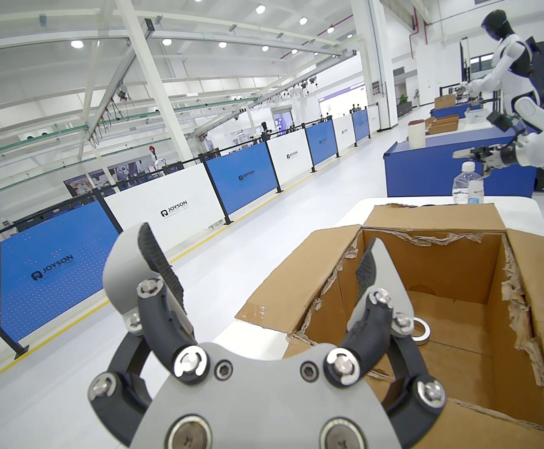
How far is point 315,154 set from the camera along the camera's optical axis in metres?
4.600

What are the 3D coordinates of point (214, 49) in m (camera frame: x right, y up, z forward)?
(-1.714, 6.148, 6.670)

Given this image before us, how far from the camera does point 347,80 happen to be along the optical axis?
26.776ft

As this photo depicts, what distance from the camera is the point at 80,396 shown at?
1203mm

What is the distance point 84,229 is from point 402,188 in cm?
299.3

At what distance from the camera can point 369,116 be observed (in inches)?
298.15

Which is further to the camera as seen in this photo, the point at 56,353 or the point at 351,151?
the point at 351,151

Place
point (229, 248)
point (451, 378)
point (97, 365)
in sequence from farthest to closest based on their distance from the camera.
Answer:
point (229, 248) > point (97, 365) > point (451, 378)

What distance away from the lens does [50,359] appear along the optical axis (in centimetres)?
161.3

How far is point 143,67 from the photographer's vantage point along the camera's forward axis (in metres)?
2.529

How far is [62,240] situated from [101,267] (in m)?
0.482

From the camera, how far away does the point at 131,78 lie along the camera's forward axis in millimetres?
5771

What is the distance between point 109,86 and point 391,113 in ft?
33.922

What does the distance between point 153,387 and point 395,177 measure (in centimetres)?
186.4

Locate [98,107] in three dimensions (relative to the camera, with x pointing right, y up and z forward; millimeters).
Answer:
(-4321, 3180, 5011)

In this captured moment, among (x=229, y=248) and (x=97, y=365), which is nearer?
(x=97, y=365)

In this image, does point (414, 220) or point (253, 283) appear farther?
point (253, 283)

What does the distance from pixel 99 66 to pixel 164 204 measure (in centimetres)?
483.0

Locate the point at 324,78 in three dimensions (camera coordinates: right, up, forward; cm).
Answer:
(248.0, 625.3, 817.7)

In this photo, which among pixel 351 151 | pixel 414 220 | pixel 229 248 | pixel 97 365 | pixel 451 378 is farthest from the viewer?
pixel 351 151

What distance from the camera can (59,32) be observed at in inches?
92.48

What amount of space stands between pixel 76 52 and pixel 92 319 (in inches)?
249.62

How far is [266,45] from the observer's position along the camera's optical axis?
16.199ft
